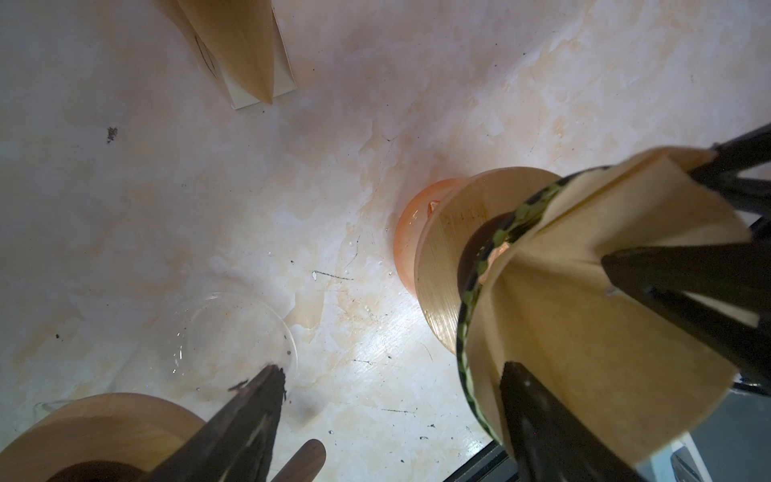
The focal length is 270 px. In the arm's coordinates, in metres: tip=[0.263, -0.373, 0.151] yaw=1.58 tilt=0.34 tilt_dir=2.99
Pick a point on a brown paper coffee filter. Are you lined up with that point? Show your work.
Brown paper coffee filter: at (641, 380)
Spot straight below the gripper: (377, 270)
Gap right in the image ≈ 0.094 m
Gap up in the image ≈ -0.002 m
Image right, in the arm's axes = (cos(yaw), sin(yaw)) = (cos(1.58), sin(1.58)) = (-0.009, 1.000)
Image up, in the arm's axes = (-sin(yaw), cos(yaw)) = (-1.000, -0.009)
Move = gap right * image right + gap up * image up = 0.094 * (-0.009, 1.000) + (-0.002) * (-1.000, -0.009) = (0.001, 0.094) m
Goal = tip + move = (0.263, -0.373) + (0.001, 0.094) = (0.264, -0.279) m
Length of the move = sqrt(0.001^2 + 0.094^2) = 0.094 m
Lined up (within 0.02 m)? 0.094 >= 0.02, so no
